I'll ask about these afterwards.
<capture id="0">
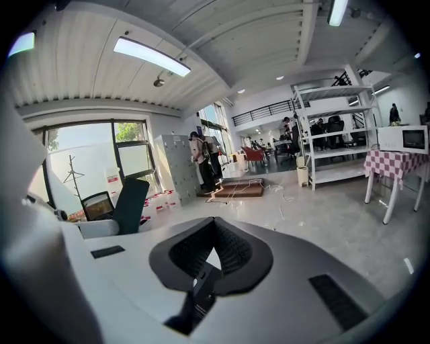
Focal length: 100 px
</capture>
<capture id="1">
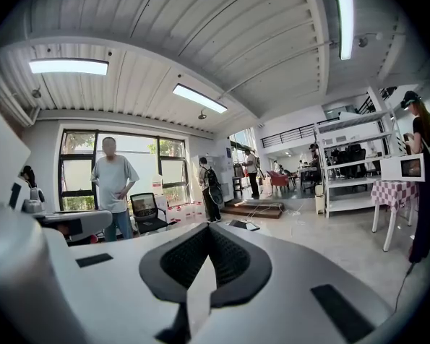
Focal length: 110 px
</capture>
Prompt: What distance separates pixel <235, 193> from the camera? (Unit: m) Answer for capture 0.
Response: 2.28m, roughly.

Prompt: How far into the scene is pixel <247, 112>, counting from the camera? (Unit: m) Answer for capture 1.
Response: 2.58m from the camera.

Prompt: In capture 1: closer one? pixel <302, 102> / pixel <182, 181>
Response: Pixel <302, 102>, by the look of it.

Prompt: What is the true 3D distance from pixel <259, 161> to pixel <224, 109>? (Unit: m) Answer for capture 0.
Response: They're about 3.76m apart.

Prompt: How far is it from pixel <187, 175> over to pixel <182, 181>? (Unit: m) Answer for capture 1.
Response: Approximately 0.25m.

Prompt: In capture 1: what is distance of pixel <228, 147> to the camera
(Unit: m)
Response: Pixel <228, 147> sits about 5.01m away.

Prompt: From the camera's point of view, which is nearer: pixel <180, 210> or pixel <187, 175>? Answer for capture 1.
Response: That's pixel <180, 210>.

